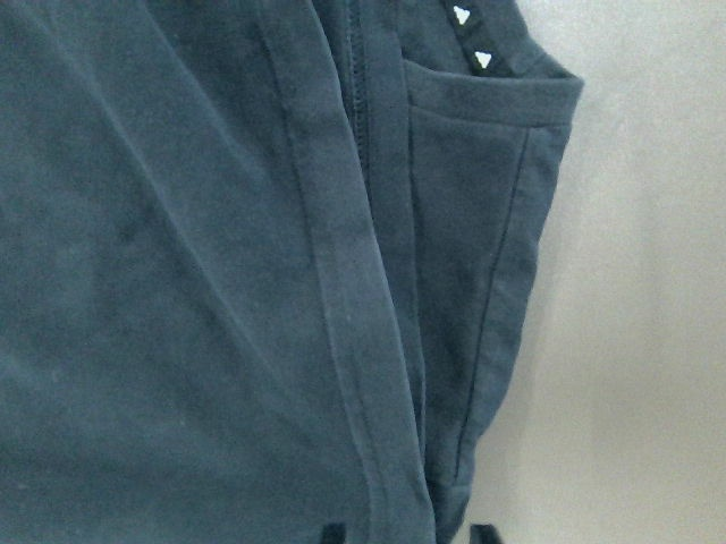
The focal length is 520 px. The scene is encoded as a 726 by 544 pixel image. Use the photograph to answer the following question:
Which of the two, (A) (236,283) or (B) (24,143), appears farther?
(B) (24,143)

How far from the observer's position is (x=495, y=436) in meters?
0.188

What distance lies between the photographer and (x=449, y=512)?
18.1 centimetres

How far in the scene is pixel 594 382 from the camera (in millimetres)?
187

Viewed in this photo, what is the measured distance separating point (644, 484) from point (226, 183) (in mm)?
180

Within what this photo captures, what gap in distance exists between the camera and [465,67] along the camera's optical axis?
0.635 feet

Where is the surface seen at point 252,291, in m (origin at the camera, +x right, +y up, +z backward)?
(-0.037, -0.007, -0.175)

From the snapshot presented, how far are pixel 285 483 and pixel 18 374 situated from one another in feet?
0.328

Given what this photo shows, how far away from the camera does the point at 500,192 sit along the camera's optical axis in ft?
0.605

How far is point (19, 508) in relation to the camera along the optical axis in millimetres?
180

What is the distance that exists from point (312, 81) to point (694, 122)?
0.455 ft

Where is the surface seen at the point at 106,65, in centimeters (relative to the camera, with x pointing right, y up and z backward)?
(-8.9, 7.1, -18.1)

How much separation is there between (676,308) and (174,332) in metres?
0.180

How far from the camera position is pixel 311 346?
176mm

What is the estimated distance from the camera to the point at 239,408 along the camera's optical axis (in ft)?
0.601

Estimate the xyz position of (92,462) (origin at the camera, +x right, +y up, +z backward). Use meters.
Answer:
(-0.094, -0.067, -0.182)

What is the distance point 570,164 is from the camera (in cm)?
19.2

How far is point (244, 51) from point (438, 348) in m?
0.128
